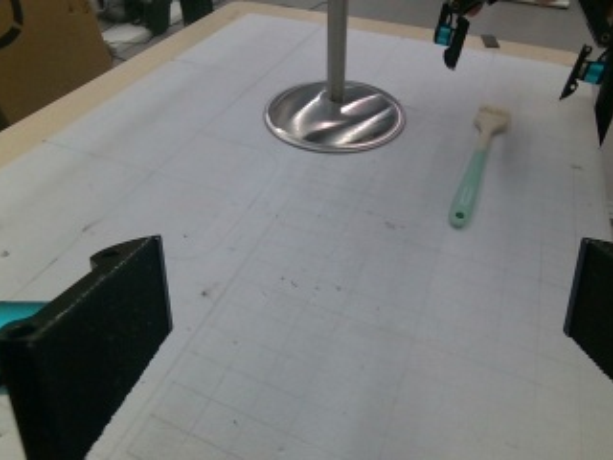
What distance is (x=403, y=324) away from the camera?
259 mm

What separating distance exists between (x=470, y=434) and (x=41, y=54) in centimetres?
178.8

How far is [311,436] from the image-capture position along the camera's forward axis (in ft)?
0.703

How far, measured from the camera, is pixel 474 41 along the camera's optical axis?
60.8cm

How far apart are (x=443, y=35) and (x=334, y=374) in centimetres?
30.0

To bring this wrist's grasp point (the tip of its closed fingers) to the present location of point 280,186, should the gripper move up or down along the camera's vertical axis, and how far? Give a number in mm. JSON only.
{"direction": "up", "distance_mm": 44}

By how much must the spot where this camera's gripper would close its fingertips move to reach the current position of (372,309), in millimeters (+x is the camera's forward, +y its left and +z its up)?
(154, -28, -44)

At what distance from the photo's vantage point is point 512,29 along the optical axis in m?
2.209

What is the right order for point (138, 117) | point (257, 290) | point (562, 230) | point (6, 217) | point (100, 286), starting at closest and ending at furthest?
point (100, 286)
point (257, 290)
point (562, 230)
point (6, 217)
point (138, 117)

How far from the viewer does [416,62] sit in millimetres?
530

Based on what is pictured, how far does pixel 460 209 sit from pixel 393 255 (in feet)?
0.249

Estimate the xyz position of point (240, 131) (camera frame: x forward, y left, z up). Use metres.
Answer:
(0.419, 0.065, 0.099)

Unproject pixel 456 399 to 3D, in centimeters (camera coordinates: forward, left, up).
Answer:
(22.5, -8.3, -9.4)

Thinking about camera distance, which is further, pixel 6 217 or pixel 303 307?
pixel 6 217

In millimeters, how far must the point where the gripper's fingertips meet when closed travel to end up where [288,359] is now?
151

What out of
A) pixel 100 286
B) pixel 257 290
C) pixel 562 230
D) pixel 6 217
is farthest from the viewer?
pixel 6 217

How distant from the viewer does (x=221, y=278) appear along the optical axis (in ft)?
0.943

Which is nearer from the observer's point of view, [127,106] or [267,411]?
[267,411]

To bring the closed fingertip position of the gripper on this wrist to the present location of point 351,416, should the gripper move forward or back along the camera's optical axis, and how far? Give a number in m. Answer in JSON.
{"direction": "forward", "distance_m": 0.107}

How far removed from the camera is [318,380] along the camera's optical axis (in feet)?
0.773

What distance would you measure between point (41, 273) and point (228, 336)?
14.5 centimetres

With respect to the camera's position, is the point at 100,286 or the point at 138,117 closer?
the point at 100,286

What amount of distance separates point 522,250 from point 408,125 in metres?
0.182

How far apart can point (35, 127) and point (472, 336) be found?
1.508 feet

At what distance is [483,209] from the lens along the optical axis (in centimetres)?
33.3

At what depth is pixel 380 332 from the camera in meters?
0.256

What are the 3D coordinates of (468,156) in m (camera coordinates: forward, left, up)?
(0.386, -0.153, 0.070)
